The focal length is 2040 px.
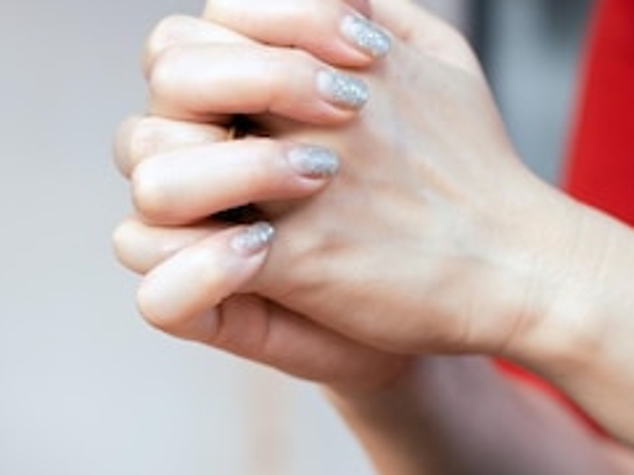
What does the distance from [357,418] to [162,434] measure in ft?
6.24

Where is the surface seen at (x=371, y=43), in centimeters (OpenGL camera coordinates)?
(2, 6, -66)

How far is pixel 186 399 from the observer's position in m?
2.72

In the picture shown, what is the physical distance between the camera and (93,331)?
2.63m

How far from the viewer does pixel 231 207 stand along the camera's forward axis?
0.65 m

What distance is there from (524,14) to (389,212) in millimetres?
2191

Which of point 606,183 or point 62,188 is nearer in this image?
point 606,183

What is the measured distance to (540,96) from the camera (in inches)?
113

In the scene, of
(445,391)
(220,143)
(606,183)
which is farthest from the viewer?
(606,183)

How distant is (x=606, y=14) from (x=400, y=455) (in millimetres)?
393

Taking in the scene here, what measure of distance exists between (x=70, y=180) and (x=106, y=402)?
0.96 ft

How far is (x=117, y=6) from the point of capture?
105 inches

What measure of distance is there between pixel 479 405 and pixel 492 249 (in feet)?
0.63

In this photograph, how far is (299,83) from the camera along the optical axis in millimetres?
640

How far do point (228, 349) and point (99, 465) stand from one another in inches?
77.9

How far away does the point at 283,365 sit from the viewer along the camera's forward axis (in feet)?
2.44

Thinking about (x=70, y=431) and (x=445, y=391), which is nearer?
(x=445, y=391)

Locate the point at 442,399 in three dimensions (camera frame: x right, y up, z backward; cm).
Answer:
(5, -7, -84)

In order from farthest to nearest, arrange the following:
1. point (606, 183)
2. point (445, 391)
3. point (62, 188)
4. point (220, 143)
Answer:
point (62, 188)
point (606, 183)
point (445, 391)
point (220, 143)

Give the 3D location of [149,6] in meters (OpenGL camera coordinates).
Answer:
(-0.22, 0.30, -2.68)

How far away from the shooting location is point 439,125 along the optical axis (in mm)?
689

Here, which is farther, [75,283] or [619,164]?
[75,283]

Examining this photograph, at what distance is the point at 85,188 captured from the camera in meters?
2.61
